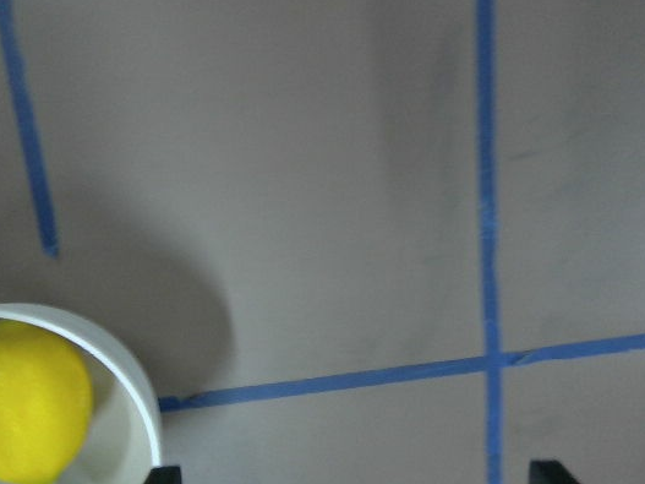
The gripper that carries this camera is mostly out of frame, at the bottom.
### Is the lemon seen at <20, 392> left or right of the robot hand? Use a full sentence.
Measured against the claw, the lemon seen at <20, 392> lies left.

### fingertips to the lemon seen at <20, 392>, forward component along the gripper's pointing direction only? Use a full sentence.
The gripper's remaining advance to be level with the lemon seen at <20, 392> is 11.4 centimetres.

